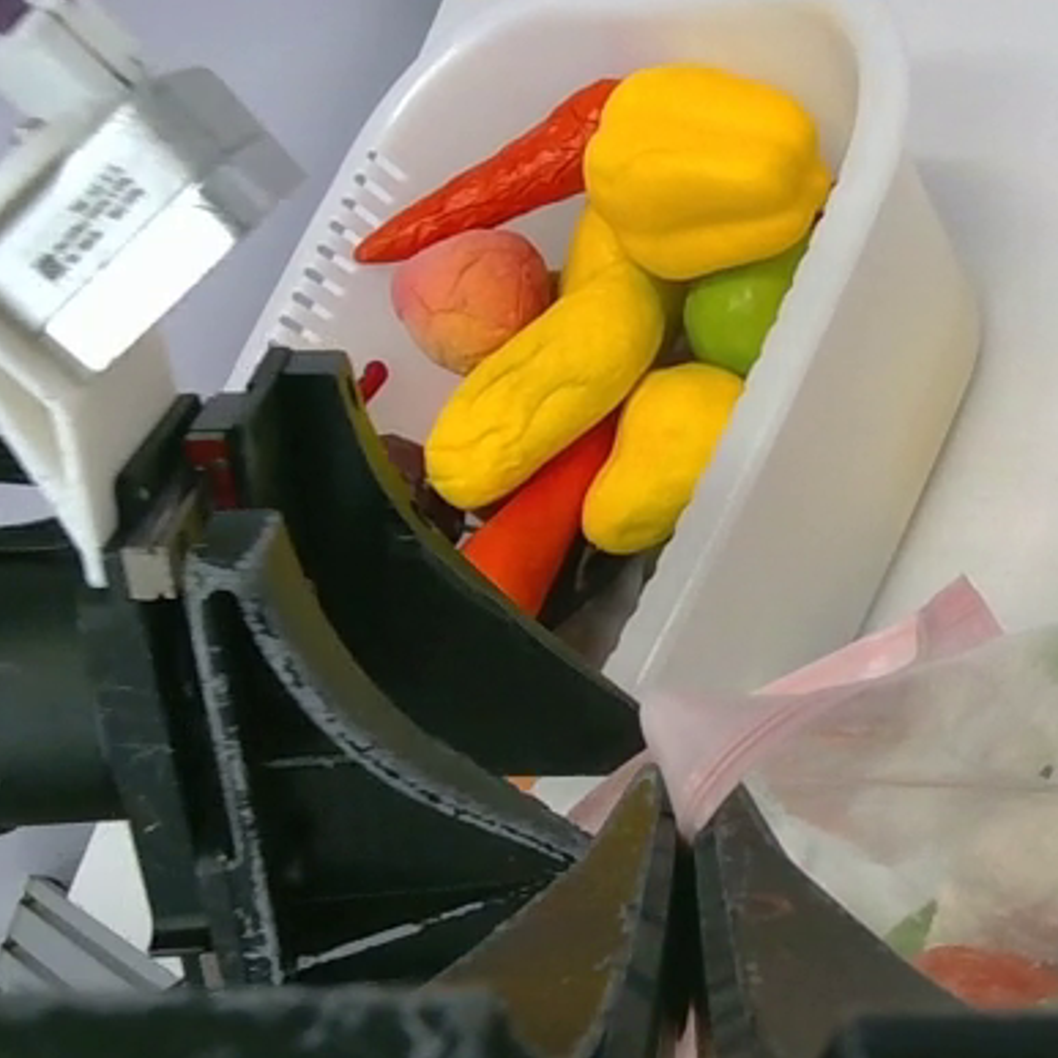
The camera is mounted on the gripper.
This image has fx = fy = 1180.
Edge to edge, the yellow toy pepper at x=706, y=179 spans 8.7 cm.
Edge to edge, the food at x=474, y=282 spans 6.4 cm.
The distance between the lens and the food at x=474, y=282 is 48.3 cm.
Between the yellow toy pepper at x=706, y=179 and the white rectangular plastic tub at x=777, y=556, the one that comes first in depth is the white rectangular plastic tub.
